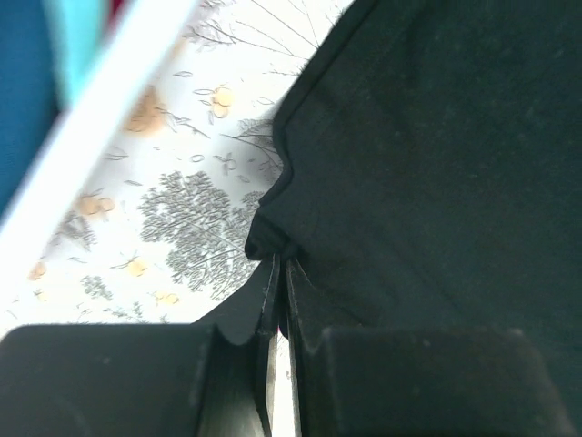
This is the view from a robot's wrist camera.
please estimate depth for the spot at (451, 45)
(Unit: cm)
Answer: 17.3 cm
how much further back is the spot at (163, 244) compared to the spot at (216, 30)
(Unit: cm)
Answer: 3.7 cm
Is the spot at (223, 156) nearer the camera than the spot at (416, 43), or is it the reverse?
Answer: the spot at (416, 43)
